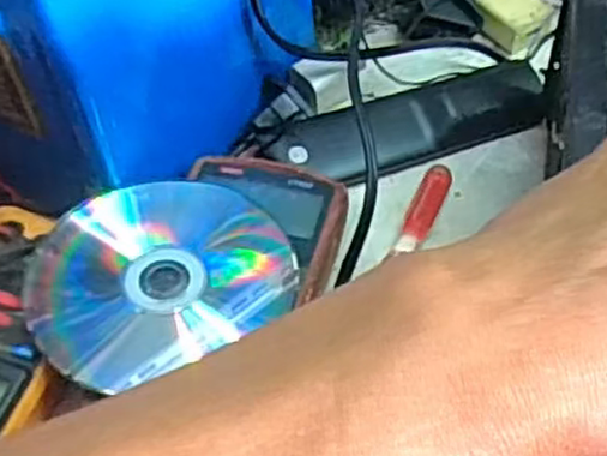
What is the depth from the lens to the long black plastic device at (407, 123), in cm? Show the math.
Edge pixels: (274, 158), (541, 82)
True size across the view: about 15.9 cm
Size in the image = sqrt((541 - 274)^2 + (158 - 82)^2) = 278 px
Focal length: about 860 px
Distance = focal length * true size / size in the image = 860 * 15.9 / 278 = 49.2 cm
